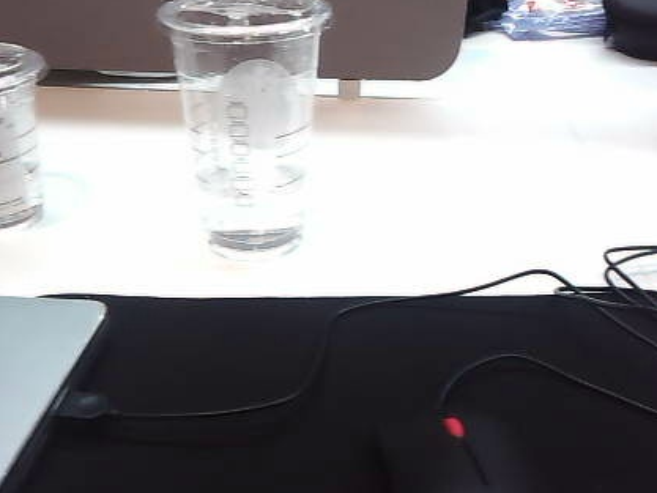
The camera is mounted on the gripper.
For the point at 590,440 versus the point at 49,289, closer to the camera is the point at 590,440.
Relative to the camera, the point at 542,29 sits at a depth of 934 mm.
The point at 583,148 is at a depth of 620 mm.
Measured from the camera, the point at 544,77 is 798 mm away.
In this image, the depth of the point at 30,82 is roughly 441 mm.
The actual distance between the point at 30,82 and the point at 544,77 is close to 557 mm.
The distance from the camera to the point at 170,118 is 676 mm.
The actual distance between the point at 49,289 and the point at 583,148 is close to 443 mm.
